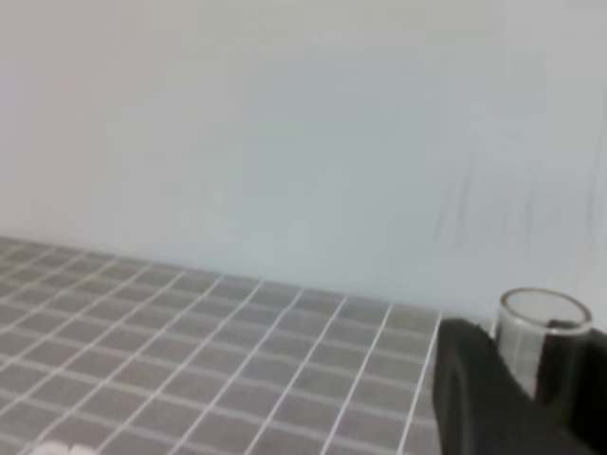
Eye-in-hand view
Guess how far pixel 354,422 is from the lens. Use a full sentence.
Answer: In this image, the depth of pixel 354,422 is roughly 42.4 centimetres.
Depth-wise, pixel 290,44 or pixel 125,145: which comes first? Use a full sentence.
Answer: From the camera's viewpoint, the closer of pixel 290,44 and pixel 125,145 is pixel 290,44.
Could you work out the distance between pixel 125,145 and pixel 290,44? Use a full sentence.
Answer: The vector from pixel 125,145 to pixel 290,44 has a length of 23.5 centimetres.
Tell which is farther away: pixel 579,210 or pixel 239,282. Use a full sentence.
Answer: Seen from the camera, of pixel 579,210 and pixel 239,282 the further one is pixel 239,282.
